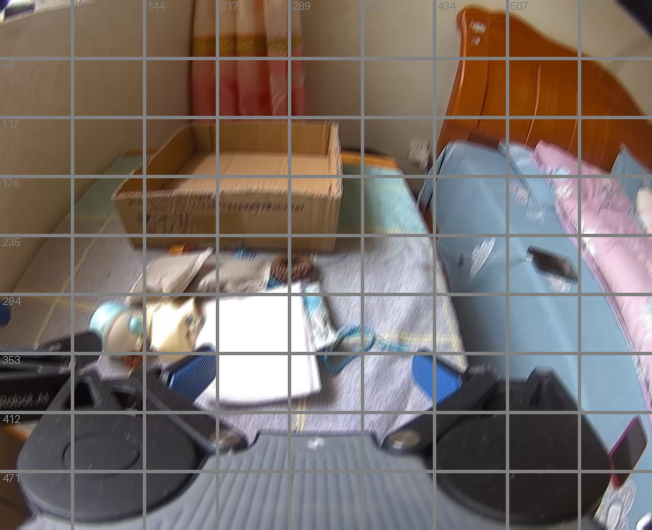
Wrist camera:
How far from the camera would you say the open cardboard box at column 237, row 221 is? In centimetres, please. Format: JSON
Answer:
{"value_cm": 30.1}
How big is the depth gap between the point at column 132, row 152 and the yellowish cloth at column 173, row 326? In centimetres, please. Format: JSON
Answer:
{"value_cm": 27.8}
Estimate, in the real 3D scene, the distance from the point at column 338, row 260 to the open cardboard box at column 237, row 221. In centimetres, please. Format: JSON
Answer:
{"value_cm": 11.9}
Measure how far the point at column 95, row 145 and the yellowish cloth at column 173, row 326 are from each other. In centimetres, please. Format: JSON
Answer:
{"value_cm": 45.7}
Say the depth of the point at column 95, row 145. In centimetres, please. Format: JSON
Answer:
{"value_cm": 41.7}
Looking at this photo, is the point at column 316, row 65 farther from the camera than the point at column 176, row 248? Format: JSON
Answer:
{"value": true}
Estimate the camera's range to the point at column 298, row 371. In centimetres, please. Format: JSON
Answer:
{"value_cm": 22.2}
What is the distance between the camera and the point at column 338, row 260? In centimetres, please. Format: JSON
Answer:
{"value_cm": 33.7}
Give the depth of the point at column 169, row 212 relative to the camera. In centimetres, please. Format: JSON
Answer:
{"value_cm": 29.0}
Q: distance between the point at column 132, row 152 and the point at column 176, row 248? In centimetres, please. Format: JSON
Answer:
{"value_cm": 37.3}
